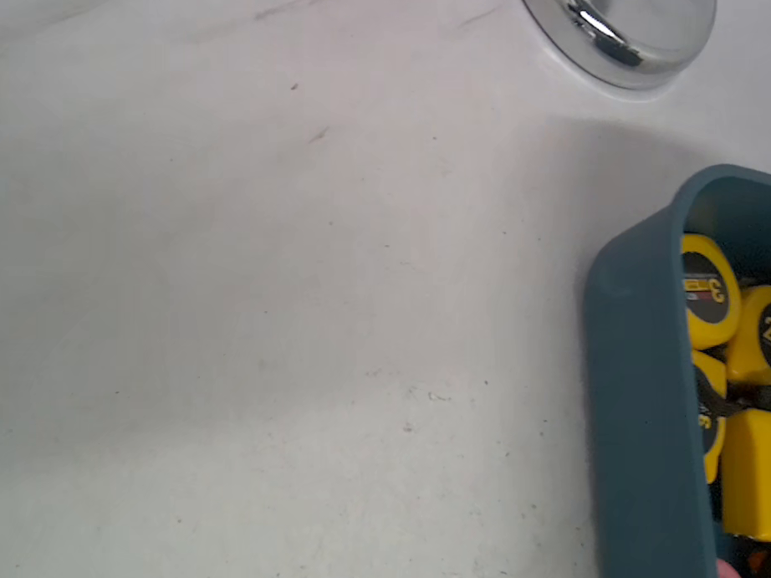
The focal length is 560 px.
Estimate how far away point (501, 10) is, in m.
0.289
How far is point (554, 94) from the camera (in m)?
0.295
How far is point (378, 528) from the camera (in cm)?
20.8
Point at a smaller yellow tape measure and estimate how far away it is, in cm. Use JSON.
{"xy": [705, 268], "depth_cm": 26.5}
